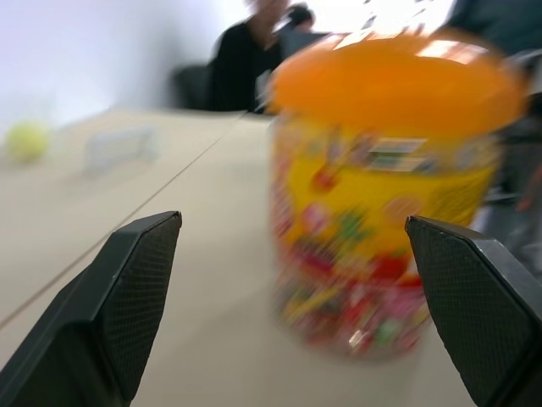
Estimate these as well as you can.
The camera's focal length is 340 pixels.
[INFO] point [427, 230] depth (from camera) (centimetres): 9.3
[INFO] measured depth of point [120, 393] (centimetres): 6.5
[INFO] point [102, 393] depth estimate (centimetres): 6.1
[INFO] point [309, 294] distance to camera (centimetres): 22.0
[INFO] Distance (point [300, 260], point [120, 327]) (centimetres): 15.3
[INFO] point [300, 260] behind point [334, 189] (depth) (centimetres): 3.6
